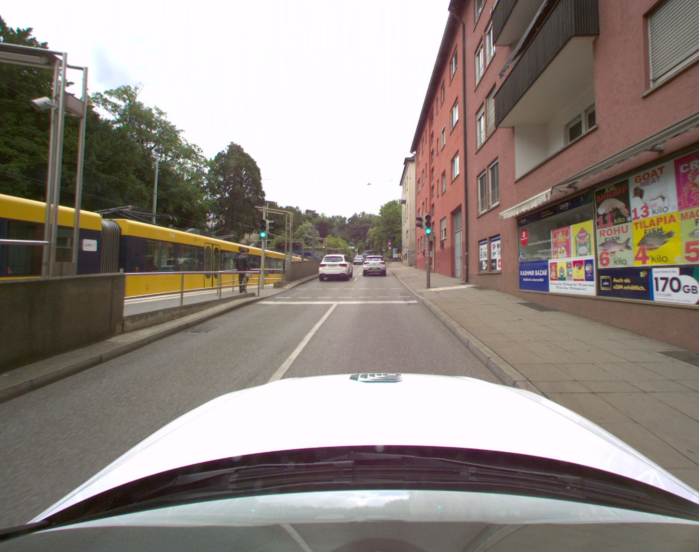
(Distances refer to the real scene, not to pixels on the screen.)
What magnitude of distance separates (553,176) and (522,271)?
9.46 feet

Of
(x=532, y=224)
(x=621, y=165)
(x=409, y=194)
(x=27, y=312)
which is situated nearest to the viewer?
(x=27, y=312)

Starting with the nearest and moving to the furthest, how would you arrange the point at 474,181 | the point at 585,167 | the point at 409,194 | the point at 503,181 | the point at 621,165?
the point at 621,165 < the point at 585,167 < the point at 503,181 < the point at 474,181 < the point at 409,194

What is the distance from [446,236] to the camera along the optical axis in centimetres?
1835

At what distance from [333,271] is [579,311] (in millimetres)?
13461

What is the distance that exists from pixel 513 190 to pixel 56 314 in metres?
10.8

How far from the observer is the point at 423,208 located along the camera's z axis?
2775 cm

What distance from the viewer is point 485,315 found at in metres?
6.81

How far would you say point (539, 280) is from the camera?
26.3 ft

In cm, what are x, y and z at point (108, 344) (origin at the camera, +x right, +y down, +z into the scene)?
(-381, 106, 542)

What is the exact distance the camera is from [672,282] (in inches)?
169

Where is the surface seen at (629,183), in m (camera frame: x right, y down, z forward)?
(4.82, -1.55, 4.96)

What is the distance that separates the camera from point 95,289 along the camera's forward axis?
17.7 feet

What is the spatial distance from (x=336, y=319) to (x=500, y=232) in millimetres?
6663

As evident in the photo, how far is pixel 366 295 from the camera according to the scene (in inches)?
477

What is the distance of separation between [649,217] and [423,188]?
23.9m

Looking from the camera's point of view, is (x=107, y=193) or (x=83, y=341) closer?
(x=83, y=341)

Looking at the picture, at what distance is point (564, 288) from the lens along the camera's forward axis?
22.8 ft

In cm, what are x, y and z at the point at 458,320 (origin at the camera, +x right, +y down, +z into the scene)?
(226, 90, 634)

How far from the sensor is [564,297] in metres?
6.90

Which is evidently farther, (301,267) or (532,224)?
(301,267)

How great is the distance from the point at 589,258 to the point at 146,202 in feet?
125
